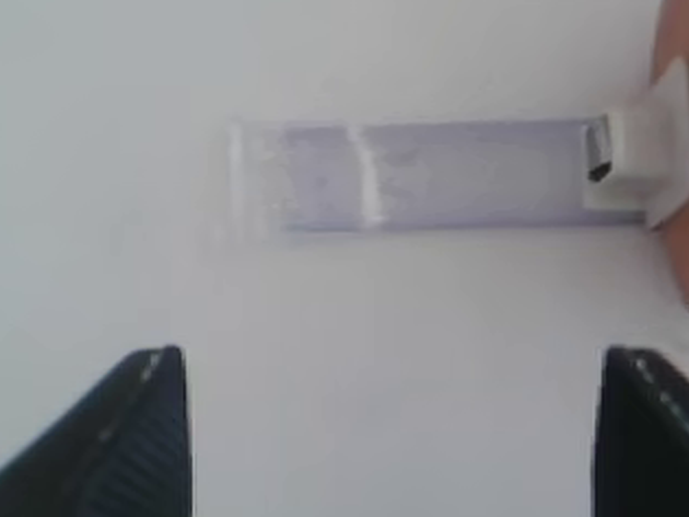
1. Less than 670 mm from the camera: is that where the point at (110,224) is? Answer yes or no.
yes
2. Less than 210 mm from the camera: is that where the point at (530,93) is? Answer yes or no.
no
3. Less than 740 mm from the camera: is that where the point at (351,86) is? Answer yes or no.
yes
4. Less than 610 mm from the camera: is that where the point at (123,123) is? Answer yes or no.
yes
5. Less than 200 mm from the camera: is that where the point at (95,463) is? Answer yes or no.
yes
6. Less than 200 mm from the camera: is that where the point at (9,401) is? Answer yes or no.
no
